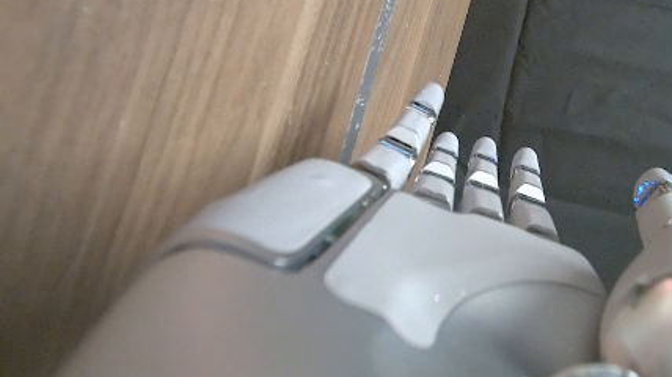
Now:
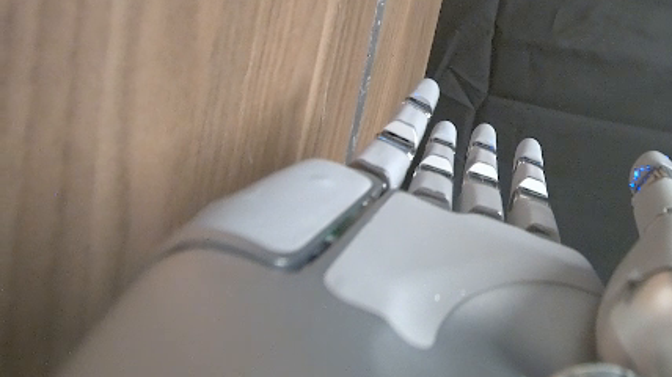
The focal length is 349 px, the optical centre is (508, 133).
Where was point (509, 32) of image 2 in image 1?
[519, 116]
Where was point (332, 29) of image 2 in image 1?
[275, 150]
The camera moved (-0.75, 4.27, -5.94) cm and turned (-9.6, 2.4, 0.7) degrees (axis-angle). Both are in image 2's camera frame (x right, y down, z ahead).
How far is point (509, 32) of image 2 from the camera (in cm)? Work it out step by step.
Same point in image 1: (519, 116)
Lens distortion: small, but non-square pixels can throw off triangulation
Estimated depth ≈ 56.5 cm
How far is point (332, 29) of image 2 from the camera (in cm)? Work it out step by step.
Same point in image 1: (275, 150)
Lens distortion: small, but non-square pixels can throw off triangulation
Estimated depth ≈ 22.2 cm
